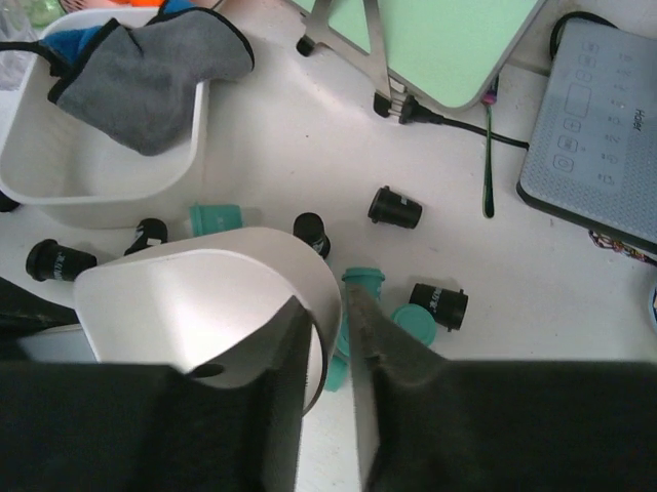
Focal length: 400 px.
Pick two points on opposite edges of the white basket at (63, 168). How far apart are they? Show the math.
Real size ≈ 16.5 cm
Edges: (6, 134), (202, 163)
Apparent size = √((202 - 6)² + (163 - 134)²) = 198 px
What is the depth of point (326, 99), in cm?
45.6
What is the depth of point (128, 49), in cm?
40.2
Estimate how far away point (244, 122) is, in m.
0.436
